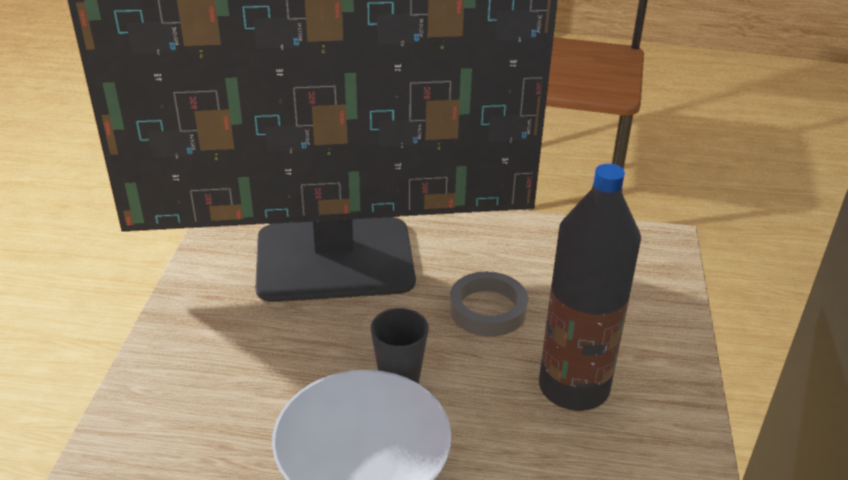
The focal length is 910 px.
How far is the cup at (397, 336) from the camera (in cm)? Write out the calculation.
True size: about 7.9 cm
Edge pixels: (391, 372), (403, 308)
Size in the image = sqrt((403 - 391)^2 + (372 - 308)^2) = 65 px
Depth = focal length * true size / size in the image = 910 * 7.9 / 65 = 110.6 cm
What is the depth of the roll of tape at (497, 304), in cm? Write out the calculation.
True size: about 10.3 cm
Edge pixels: (449, 304), (527, 304)
Size in the image = 527 - 449 = 78 px
Depth = focal length * true size / size in the image = 910 * 10.3 / 78 = 120.2 cm
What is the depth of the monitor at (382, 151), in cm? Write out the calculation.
True size: about 56.6 cm
Edge pixels: (102, 151), (540, 151)
Size in the image = 540 - 102 = 438 px
Depth = focal length * true size / size in the image = 910 * 56.6 / 438 = 117.6 cm
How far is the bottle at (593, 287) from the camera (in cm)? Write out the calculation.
True size: about 8.4 cm
Edge pixels: (552, 279), (629, 294)
Size in the image = sqrt((629 - 552)^2 + (294 - 279)^2) = 78 px
Depth = focal length * true size / size in the image = 910 * 8.4 / 78 = 98.0 cm
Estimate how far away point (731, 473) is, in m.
1.017
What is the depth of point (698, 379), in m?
1.131
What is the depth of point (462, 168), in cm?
122.9
